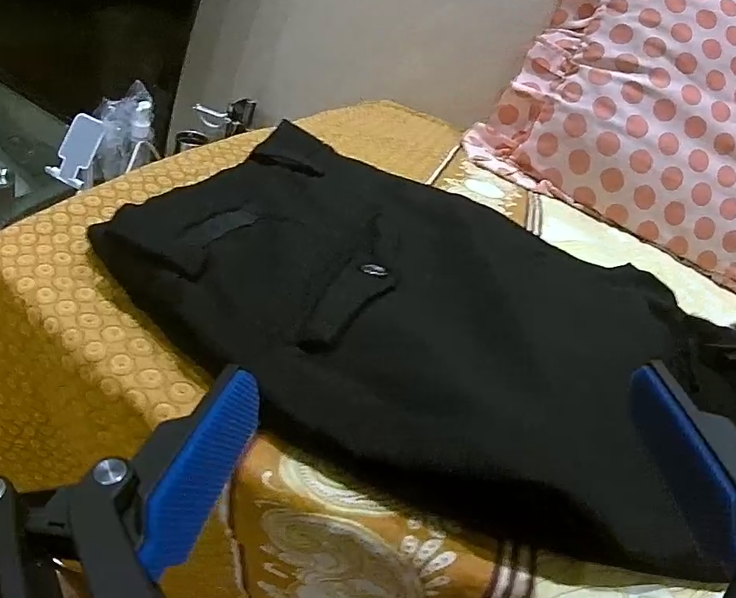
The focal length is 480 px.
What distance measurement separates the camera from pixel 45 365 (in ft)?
0.57

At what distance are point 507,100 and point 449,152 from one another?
0.424ft

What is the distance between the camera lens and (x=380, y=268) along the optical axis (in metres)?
0.23

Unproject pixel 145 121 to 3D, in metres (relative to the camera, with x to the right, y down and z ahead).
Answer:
(-0.330, -0.241, 0.610)

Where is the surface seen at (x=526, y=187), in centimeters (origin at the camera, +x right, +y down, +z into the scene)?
(17.8, -12.4, 51.3)

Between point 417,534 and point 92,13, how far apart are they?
33.98 inches

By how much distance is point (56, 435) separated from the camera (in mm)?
192

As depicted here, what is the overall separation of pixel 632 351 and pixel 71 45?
3.041 ft

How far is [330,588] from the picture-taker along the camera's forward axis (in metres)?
0.17

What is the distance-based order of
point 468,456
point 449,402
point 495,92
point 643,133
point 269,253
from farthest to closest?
point 495,92
point 643,133
point 269,253
point 449,402
point 468,456

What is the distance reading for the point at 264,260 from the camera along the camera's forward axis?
0.20m

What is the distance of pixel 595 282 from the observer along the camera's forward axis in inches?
11.66

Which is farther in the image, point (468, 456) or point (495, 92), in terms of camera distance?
point (495, 92)

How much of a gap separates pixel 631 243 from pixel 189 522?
523 mm

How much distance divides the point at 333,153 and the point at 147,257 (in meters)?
0.20

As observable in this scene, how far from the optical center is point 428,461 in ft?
0.47

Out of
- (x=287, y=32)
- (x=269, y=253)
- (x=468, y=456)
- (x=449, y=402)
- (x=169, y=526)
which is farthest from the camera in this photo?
(x=287, y=32)

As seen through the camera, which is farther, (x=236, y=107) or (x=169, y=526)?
(x=236, y=107)

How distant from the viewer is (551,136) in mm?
509

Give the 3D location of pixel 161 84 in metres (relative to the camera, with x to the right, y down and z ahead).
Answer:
(-0.318, -0.301, 0.617)

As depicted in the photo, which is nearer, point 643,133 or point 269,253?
point 269,253

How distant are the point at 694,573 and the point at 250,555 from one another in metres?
0.18

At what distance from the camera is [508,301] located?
23.4cm
